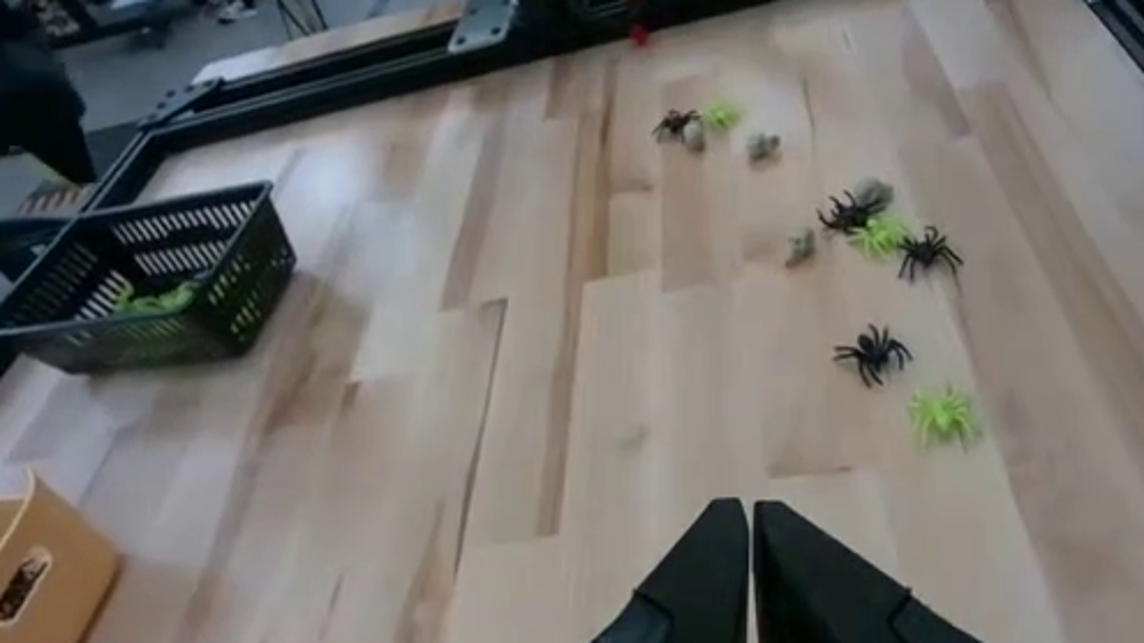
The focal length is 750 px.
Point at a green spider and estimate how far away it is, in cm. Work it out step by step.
Pixel: (944, 422)
Edges: (911, 425), (972, 411)
Size in the image = sqrt((972 - 911)^2 + (425 - 411)^2) = 63 px
Physical size ≈ 2.4 cm
Distance from the camera = focal length * physical size / size in the image = 750 * 2.4 / 63 = 28.6 cm
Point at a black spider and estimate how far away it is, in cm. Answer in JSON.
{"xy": [872, 350], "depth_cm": 32.8}
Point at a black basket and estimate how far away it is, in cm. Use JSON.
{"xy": [183, 241], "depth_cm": 48.4}
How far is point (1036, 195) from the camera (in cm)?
36.6
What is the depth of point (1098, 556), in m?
0.25
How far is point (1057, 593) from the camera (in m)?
0.25
